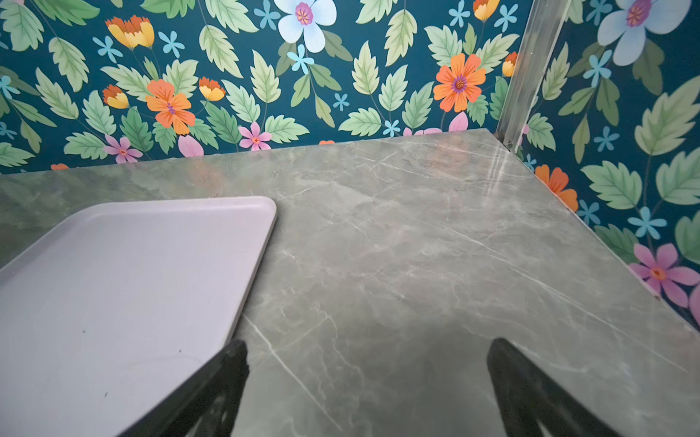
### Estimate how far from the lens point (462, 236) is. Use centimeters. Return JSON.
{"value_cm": 26.8}

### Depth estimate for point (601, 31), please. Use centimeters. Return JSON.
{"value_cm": 29.5}

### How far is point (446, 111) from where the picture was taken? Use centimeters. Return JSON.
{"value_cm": 43.9}

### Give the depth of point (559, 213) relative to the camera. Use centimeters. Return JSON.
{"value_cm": 28.9}

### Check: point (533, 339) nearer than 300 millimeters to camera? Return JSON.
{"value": true}

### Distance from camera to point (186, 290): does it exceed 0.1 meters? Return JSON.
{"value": true}

